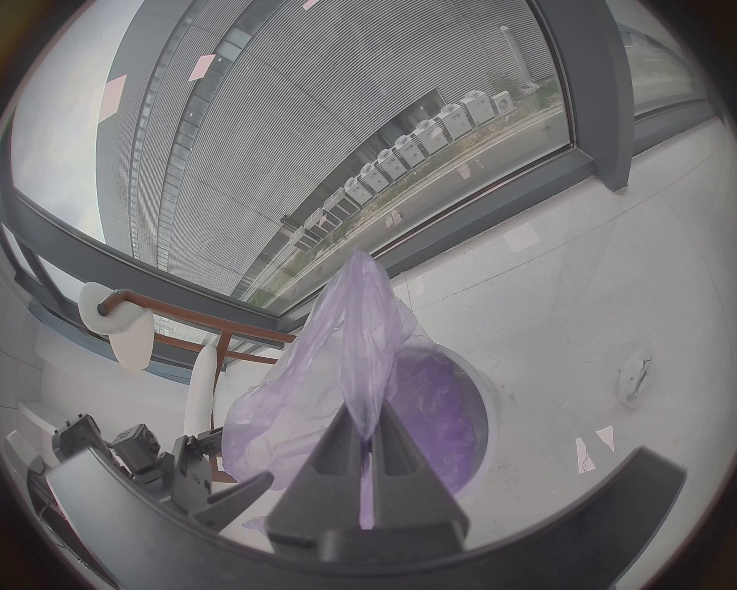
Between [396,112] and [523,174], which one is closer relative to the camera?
[396,112]

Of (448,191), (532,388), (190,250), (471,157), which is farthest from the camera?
(190,250)

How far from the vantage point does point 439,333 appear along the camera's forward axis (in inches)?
19.07

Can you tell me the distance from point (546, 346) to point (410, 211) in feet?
1.53

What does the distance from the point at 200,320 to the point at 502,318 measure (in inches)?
28.69

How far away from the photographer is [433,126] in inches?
12.97

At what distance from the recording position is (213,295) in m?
0.81

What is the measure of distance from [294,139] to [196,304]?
83.0cm

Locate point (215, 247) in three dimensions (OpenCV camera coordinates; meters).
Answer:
(-0.527, -0.166, 0.579)

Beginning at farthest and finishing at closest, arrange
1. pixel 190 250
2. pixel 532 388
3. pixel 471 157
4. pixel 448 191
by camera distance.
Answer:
1. pixel 190 250
2. pixel 448 191
3. pixel 471 157
4. pixel 532 388

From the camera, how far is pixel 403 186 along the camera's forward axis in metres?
0.46

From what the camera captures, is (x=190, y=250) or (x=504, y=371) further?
(x=190, y=250)

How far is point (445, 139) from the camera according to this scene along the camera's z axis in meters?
0.35

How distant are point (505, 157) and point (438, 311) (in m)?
0.44

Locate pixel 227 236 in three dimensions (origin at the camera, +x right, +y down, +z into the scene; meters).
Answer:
(-0.449, -0.188, 0.548)

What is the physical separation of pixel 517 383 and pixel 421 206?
0.49 m

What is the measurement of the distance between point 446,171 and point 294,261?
551mm

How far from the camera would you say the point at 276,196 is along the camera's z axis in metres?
0.46

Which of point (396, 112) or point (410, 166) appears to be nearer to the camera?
point (396, 112)

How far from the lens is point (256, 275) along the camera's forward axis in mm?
734

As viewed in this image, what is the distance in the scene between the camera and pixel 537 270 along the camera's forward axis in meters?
0.36

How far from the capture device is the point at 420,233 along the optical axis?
22.47 inches

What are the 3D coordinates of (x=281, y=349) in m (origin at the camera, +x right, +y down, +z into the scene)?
(-0.486, 0.302, 1.048)
